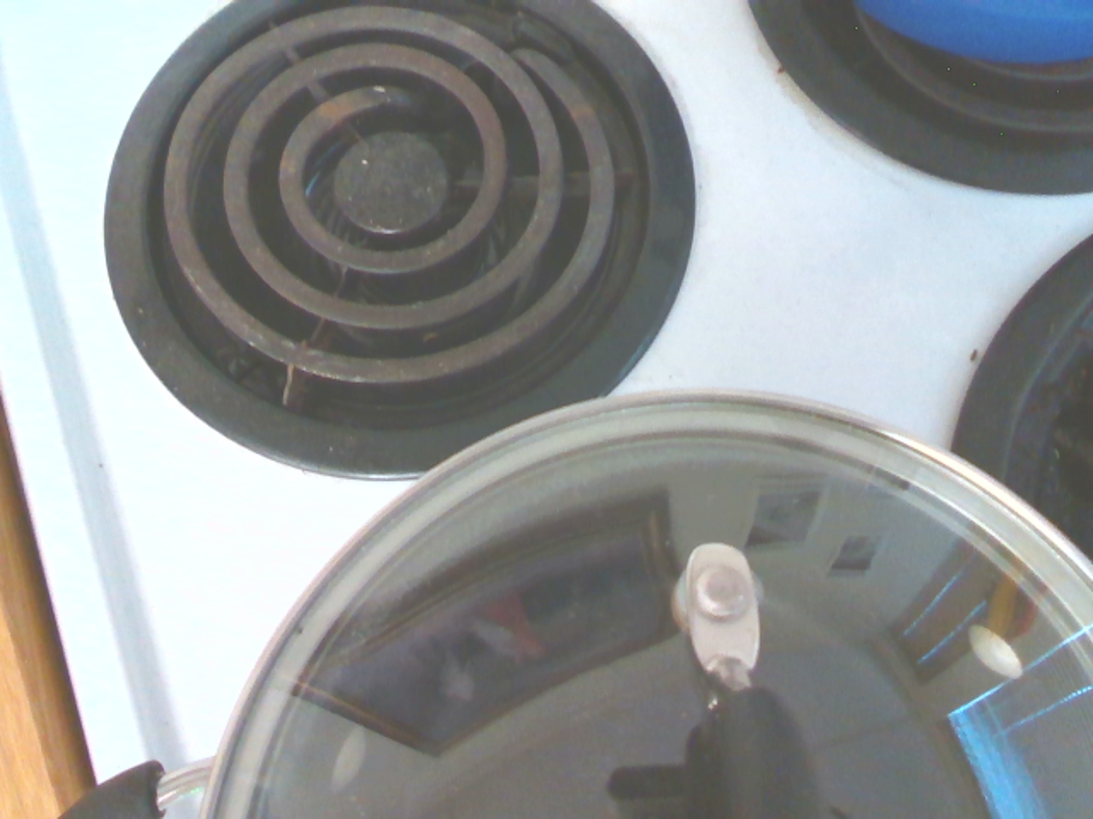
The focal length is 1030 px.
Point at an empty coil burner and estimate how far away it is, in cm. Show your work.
Position in the image: (397, 215)
Edges: (108, 237), (690, 237)
Size in the image = 690 - 108 = 582 px
Real size: about 17.7 cm
Distance = focal length * real size / size in the image = 1030 * 17.7 / 582 = 31.3 cm
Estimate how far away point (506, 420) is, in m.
0.304
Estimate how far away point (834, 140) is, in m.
0.331
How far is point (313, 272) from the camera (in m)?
0.315
